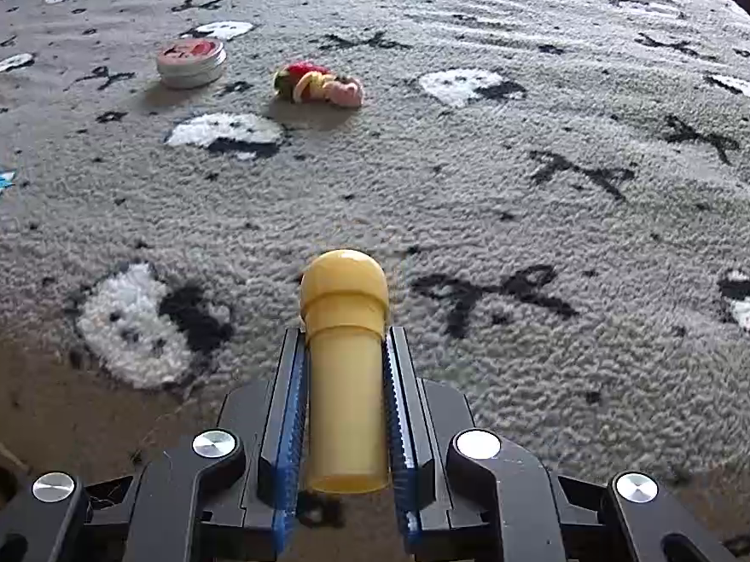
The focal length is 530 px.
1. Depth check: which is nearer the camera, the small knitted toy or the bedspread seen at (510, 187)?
That's the bedspread.
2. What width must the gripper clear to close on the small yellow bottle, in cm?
About 1.5 cm across.
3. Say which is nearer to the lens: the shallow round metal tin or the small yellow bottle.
The small yellow bottle is nearer.
